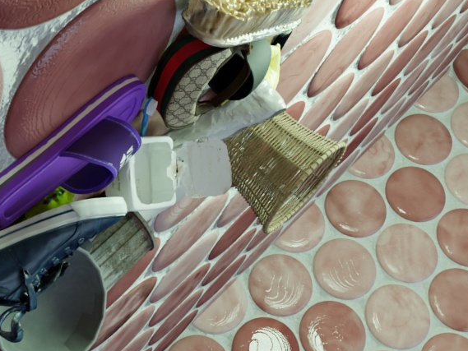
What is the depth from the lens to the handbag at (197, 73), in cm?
104.6
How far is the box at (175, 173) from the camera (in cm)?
109.9
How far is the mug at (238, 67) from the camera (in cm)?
115.2
